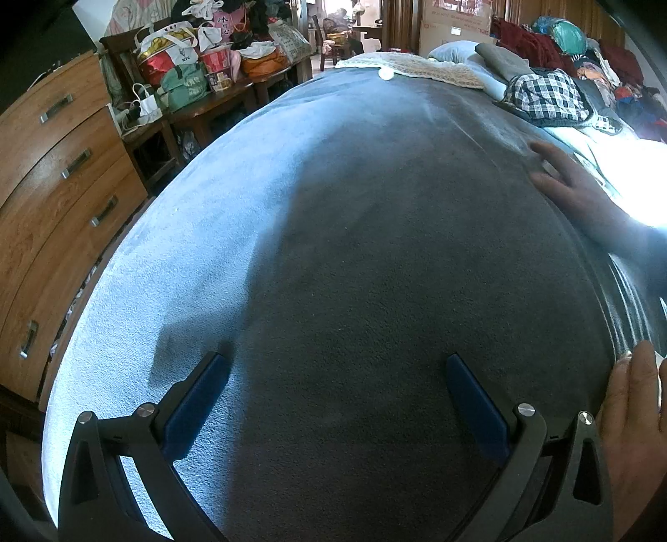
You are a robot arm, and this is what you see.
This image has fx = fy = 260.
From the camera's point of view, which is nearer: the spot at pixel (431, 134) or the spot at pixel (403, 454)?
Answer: spot at pixel (403, 454)
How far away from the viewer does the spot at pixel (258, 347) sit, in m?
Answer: 0.108
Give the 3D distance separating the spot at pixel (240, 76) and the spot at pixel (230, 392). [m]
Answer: 1.347
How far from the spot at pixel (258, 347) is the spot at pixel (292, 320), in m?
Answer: 0.020
